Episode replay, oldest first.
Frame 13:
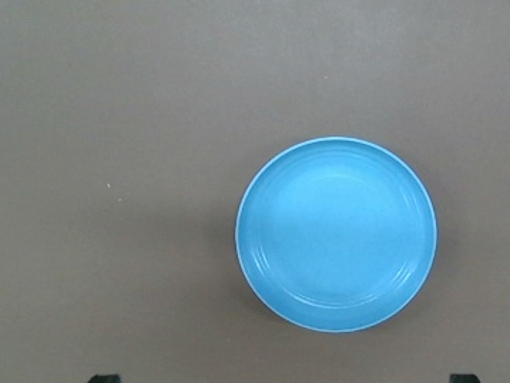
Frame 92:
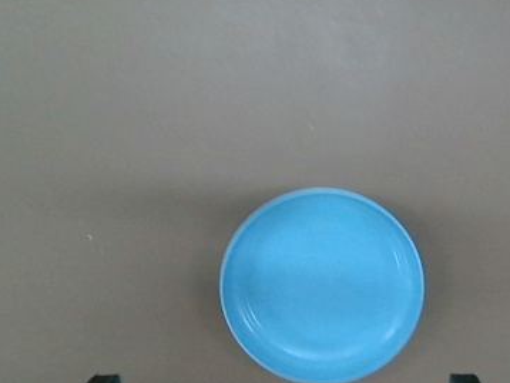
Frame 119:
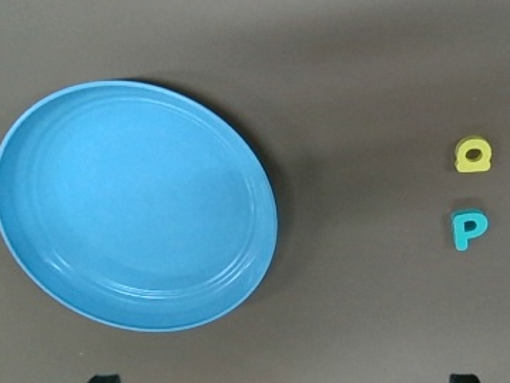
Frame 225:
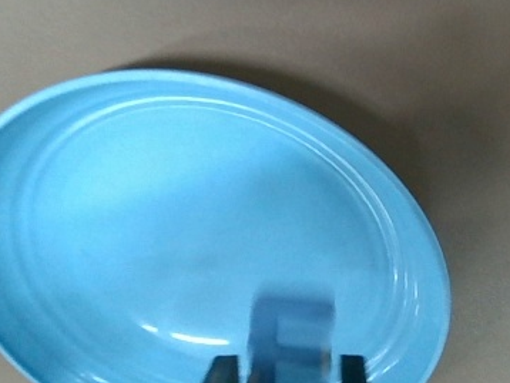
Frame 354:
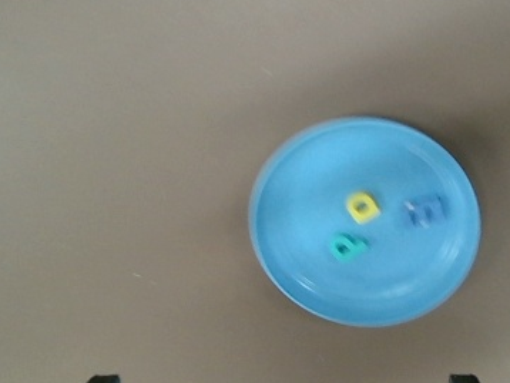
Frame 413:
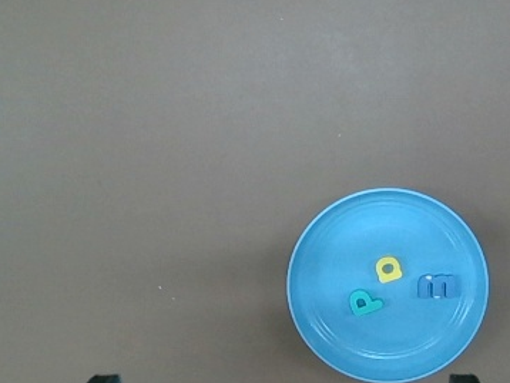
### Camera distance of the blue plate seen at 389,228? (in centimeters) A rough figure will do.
about 54cm

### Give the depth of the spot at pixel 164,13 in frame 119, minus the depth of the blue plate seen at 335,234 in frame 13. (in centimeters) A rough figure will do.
-20cm

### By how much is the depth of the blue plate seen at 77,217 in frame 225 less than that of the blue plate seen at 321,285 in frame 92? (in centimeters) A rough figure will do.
32cm

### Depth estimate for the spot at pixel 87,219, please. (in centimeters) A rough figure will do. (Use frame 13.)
about 59cm

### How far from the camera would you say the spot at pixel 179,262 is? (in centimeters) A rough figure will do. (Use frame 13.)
about 59cm

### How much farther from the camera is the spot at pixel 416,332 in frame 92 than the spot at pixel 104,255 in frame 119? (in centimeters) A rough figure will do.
12cm

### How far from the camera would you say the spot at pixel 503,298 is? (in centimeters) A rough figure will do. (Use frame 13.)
about 55cm

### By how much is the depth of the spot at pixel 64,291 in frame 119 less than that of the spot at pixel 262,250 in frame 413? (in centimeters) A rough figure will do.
14cm

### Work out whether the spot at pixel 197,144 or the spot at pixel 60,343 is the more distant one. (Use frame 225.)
the spot at pixel 60,343

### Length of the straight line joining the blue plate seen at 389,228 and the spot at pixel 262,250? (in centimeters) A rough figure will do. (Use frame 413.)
about 13cm

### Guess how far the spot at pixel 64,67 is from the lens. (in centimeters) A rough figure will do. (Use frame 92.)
about 55cm

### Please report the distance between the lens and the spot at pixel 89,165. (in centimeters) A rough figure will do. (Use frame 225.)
about 22cm

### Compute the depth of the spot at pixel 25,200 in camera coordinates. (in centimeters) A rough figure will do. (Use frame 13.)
about 59cm

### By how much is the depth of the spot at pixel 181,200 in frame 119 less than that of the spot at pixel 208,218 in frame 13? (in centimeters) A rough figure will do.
17cm

